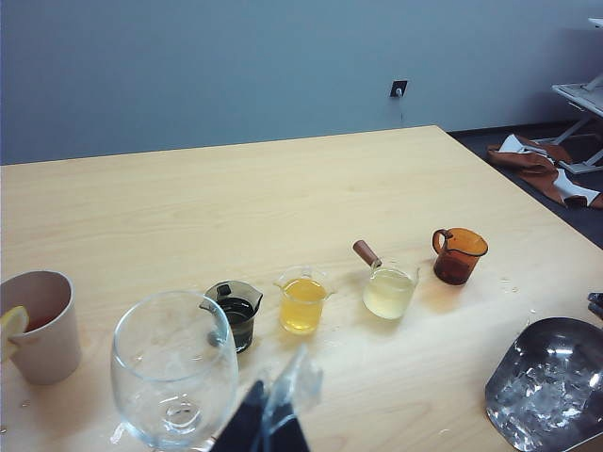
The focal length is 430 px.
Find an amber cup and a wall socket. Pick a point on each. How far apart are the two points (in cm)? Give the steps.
Amber cup: at (459, 247), depth ~ 58.7 cm
Wall socket: at (399, 84), depth ~ 231.4 cm
Offset in the image plane ~ 84.6 cm
Depth offset = 231.4 - 58.7 = 172.7 cm
Distance = sqrt(offset in the image plane**2 + depth offset**2) = sqrt(84.6**2 + 172.7**2) = 192.3 cm
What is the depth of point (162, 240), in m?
0.594
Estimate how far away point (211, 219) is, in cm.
64.3
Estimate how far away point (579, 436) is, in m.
0.434
